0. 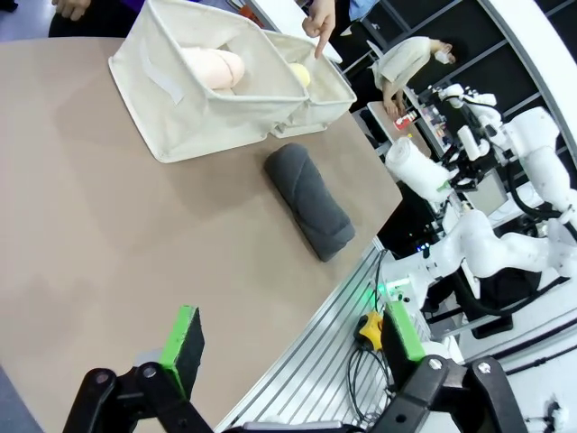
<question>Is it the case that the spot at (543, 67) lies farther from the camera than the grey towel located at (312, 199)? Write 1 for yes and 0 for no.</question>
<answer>1</answer>
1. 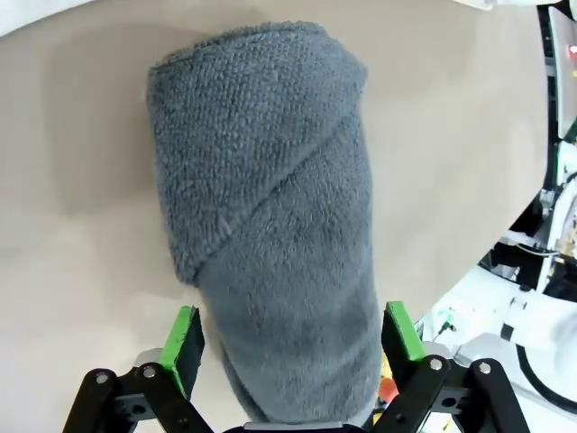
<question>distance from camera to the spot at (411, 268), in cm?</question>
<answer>29.2 cm</answer>
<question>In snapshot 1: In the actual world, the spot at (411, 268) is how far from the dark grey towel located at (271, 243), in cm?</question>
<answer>21.5 cm</answer>
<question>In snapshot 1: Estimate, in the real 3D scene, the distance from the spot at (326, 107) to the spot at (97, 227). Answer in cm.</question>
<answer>11.7 cm</answer>
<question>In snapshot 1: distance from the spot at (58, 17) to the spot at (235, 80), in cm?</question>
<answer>9.8 cm</answer>
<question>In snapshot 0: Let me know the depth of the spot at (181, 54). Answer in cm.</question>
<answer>35.4 cm</answer>
